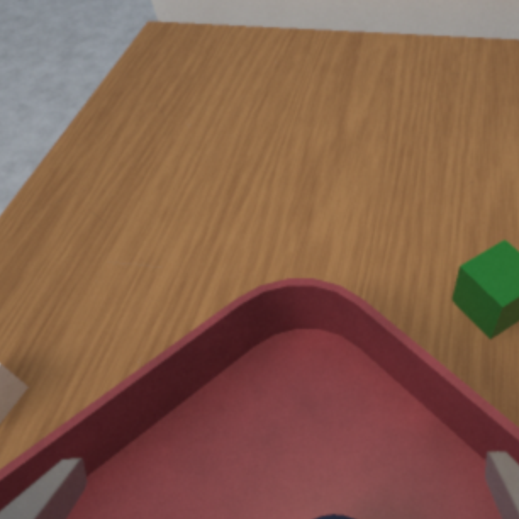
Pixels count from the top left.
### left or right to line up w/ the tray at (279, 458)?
Left.

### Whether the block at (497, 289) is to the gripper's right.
Yes.

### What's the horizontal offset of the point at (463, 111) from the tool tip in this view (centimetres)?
11.8 cm to the right.

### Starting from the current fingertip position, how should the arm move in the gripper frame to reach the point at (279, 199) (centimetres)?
2.6 cm to the left / 1.3 cm up / 28.6 cm forward.

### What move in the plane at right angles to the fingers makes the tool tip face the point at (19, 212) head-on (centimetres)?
21.5 cm to the left / 0.3 cm up.

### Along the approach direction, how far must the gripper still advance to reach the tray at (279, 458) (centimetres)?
Approximately 13.2 cm.

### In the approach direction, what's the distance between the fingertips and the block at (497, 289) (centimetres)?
Approximately 17.4 cm.

